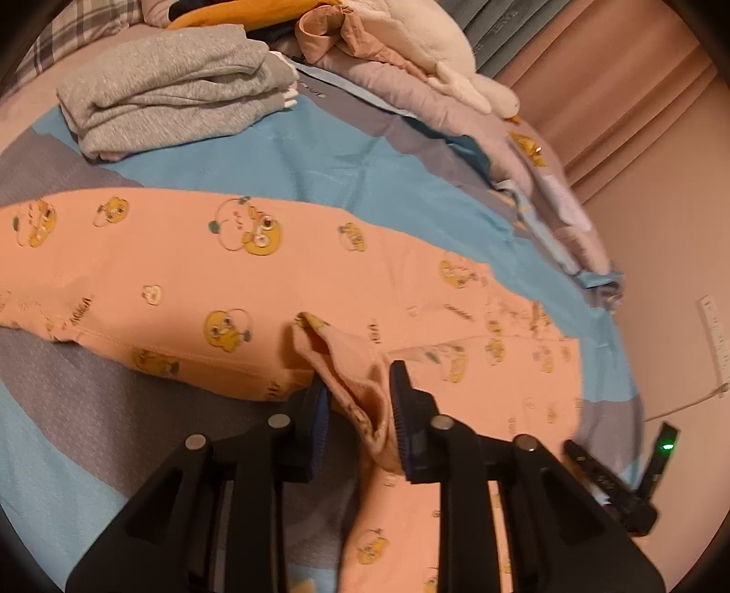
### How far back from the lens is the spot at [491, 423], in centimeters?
Roughly 19 centimeters.

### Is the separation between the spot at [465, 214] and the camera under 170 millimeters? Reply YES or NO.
NO.

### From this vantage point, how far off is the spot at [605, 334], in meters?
Roughly 0.46 meters.

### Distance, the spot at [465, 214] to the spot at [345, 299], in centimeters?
Roughly 23 centimeters.

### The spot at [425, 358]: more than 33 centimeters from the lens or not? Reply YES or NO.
NO.

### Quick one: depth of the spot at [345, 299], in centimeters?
Roughly 17 centimeters.

